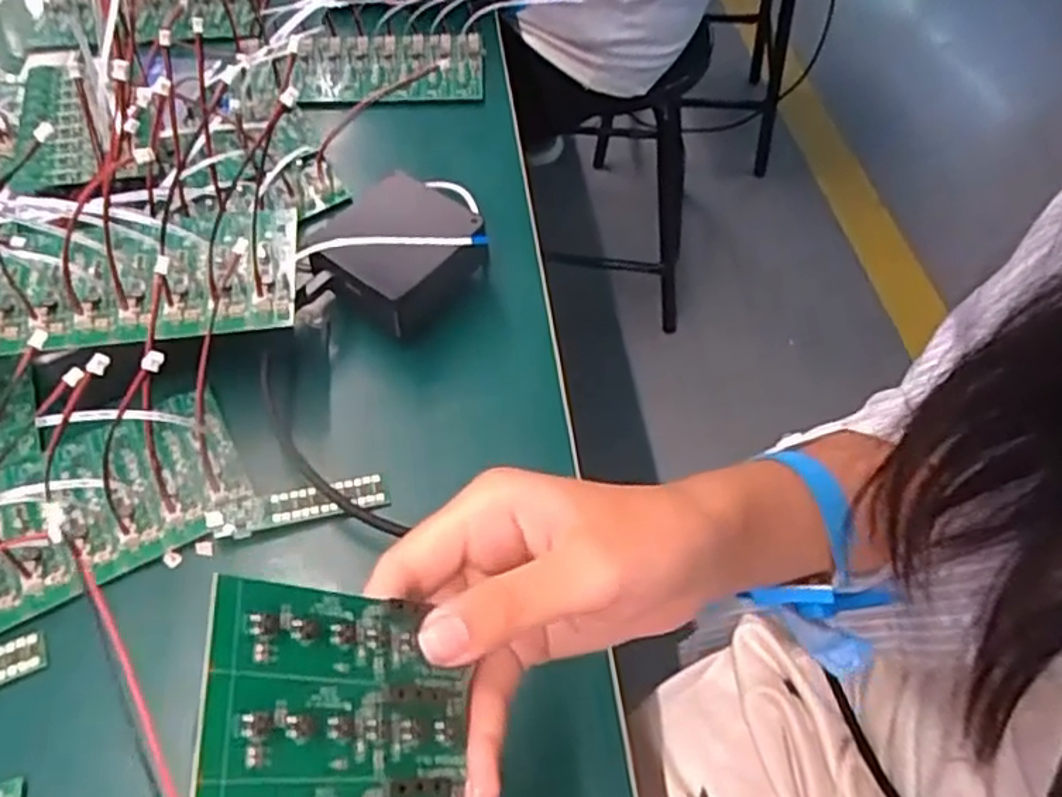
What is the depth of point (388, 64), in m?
0.616
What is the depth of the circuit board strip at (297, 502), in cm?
39.2
